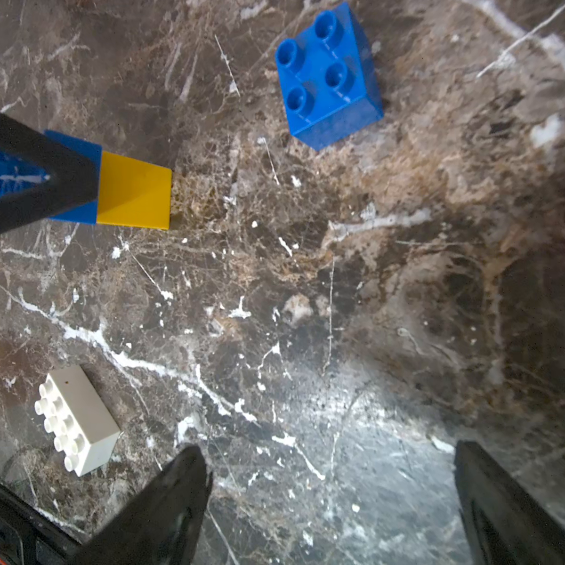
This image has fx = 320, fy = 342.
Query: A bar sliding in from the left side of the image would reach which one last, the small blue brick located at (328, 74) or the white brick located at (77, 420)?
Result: The small blue brick.
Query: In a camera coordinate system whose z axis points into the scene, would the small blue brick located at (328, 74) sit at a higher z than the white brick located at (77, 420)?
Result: No.
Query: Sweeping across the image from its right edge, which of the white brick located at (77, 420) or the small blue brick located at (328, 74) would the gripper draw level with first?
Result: The small blue brick.
